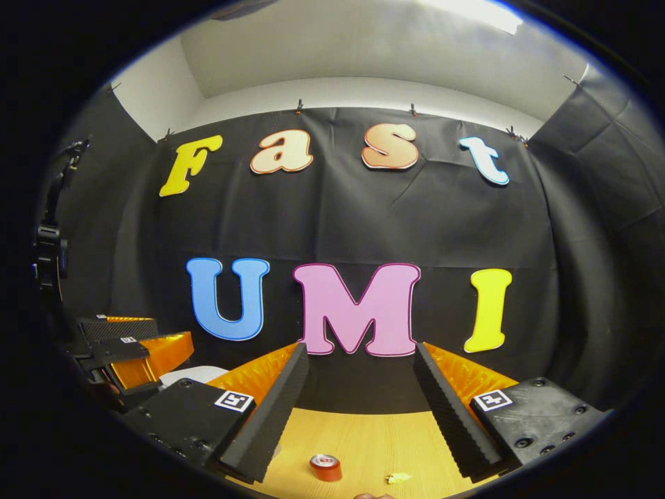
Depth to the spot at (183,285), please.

0.583 m

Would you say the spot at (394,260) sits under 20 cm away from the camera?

no

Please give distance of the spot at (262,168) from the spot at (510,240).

0.849 m

